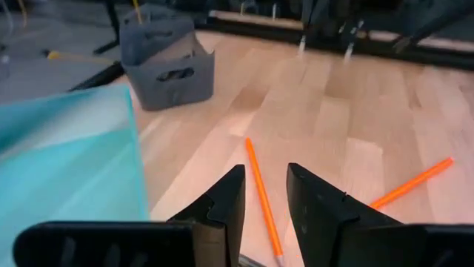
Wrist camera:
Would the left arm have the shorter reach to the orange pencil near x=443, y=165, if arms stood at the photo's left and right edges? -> no
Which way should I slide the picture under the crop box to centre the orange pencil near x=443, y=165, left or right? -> left
